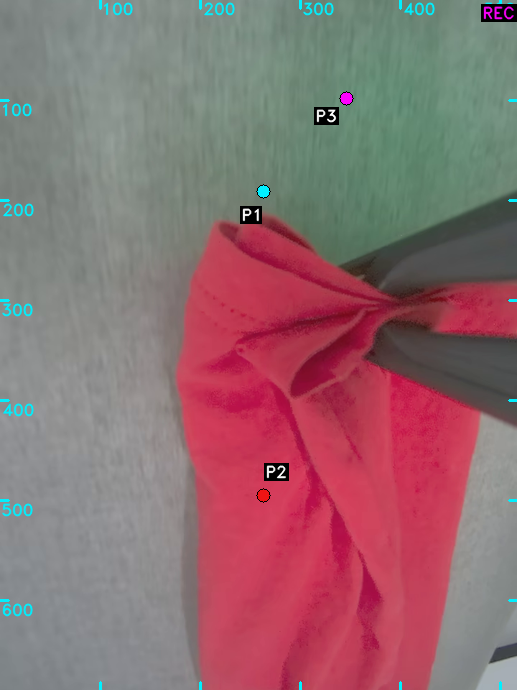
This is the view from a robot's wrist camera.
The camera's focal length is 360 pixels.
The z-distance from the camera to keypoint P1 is 10 centimetres.
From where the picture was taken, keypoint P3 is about 9 centimetres away.
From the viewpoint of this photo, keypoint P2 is 12 centimetres away.
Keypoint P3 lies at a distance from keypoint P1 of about 3 centimetres.
